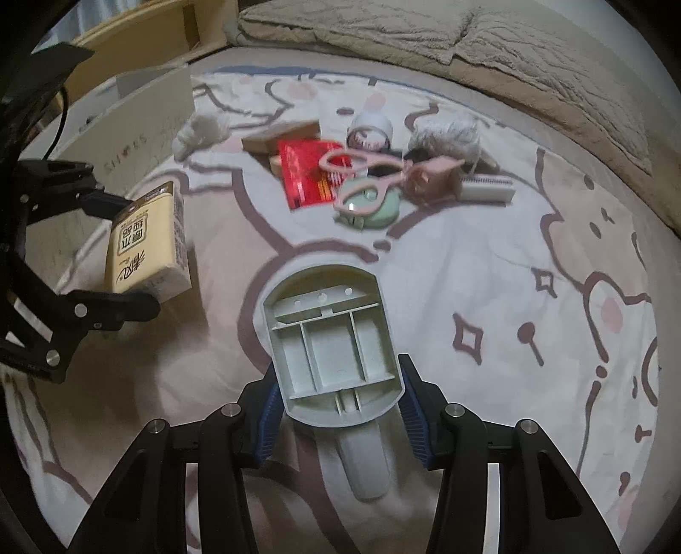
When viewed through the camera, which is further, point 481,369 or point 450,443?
point 481,369

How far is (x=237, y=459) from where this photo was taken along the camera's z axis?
0.061 metres

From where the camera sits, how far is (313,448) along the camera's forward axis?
4.75 inches

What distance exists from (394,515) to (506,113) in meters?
0.660

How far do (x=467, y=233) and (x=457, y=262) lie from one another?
0.117 ft

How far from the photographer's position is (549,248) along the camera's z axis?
0.187 m

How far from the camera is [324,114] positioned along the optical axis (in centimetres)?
27.4

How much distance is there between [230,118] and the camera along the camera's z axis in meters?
0.286

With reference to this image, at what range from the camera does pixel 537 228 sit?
196mm

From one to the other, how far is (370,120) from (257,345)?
0.699 feet

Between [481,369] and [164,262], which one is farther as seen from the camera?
[481,369]

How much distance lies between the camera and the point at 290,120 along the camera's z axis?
0.271m

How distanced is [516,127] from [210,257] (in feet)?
1.797

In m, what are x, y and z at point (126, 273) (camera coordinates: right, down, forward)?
(-0.113, -0.010, 0.102)

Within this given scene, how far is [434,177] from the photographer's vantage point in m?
0.191

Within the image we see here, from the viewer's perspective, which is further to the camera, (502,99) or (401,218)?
(502,99)

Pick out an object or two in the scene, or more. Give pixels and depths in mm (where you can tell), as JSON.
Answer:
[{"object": "white holder", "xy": [332, 354], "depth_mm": 99}, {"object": "cardboard box", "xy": [141, 124]}]

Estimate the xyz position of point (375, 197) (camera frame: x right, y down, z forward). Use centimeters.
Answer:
(2.4, -7.2, 18.8)
